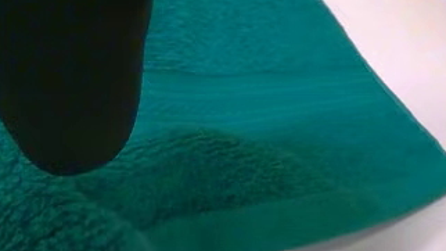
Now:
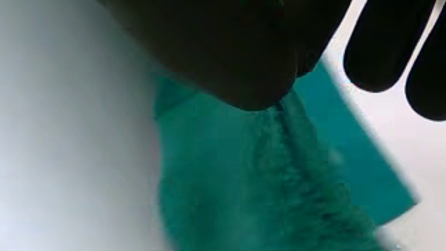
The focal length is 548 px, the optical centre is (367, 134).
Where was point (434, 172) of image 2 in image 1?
out of view
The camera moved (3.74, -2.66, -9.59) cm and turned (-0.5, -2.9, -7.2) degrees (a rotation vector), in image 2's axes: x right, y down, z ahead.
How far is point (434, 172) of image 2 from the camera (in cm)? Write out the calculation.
In image 1: out of view, so can't triangulate
Estimated depth ≈ 51.0 cm
